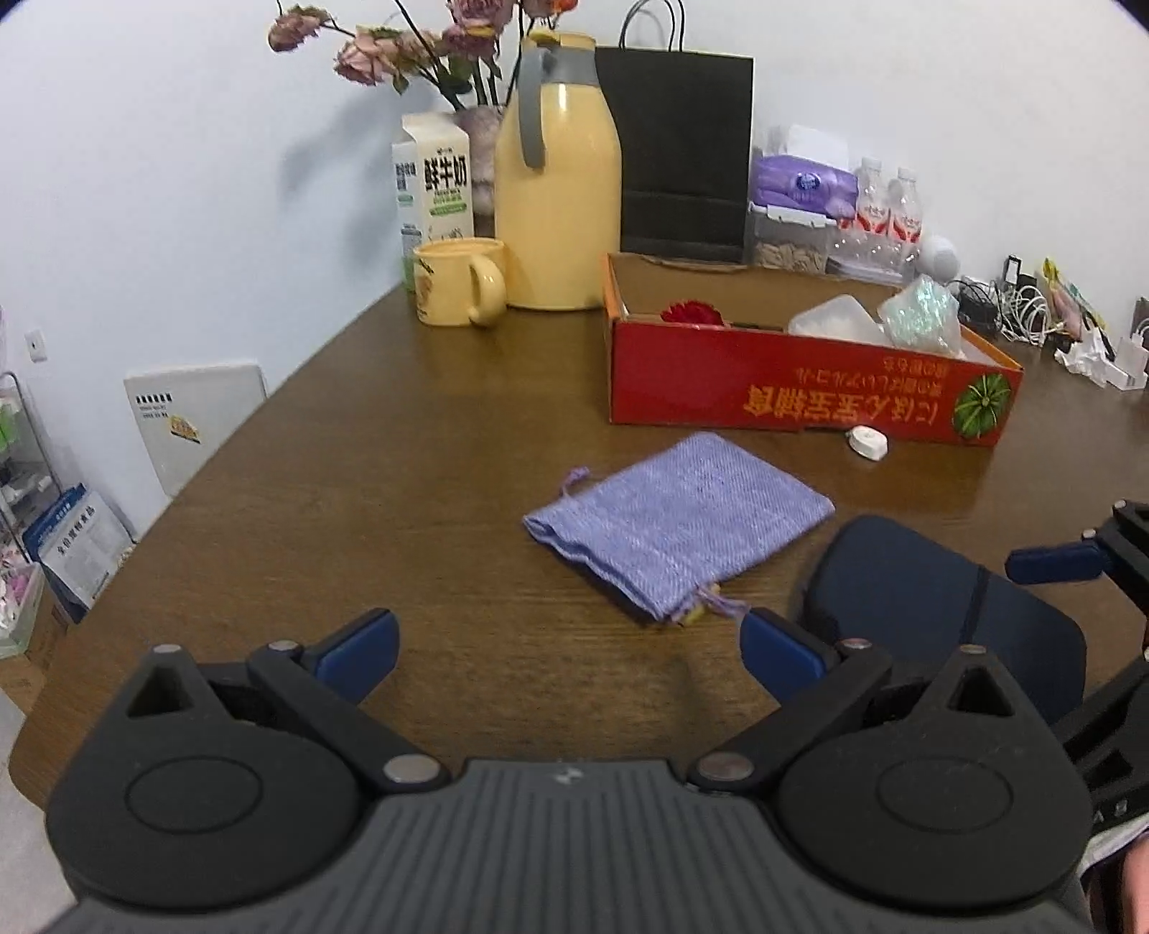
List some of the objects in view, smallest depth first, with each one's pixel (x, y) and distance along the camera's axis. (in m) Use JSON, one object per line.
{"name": "purple fabric pouch", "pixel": [689, 517], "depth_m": 0.256}
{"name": "clear plastic bag", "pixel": [922, 317], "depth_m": 0.293}
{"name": "red cardboard box", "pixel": [750, 373], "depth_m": 0.317}
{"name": "small white object", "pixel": [868, 442], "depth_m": 0.319}
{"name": "small white object", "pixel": [842, 317], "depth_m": 0.354}
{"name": "yellow thermos jug", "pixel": [558, 152], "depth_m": 0.460}
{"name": "yellow mug", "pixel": [458, 281], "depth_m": 0.490}
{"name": "milk carton", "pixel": [431, 154], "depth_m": 0.526}
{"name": "flower vase", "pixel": [481, 123], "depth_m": 0.546}
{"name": "black paper bag", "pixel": [682, 119], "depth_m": 0.551}
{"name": "purple tissue pack", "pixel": [787, 181], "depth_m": 0.561}
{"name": "clear plastic bottle", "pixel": [906, 212], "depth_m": 0.633}
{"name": "clear plastic bottle", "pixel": [872, 216], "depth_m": 0.642}
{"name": "small white object", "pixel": [938, 259], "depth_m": 0.647}
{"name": "small white object", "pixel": [183, 416], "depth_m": 0.936}

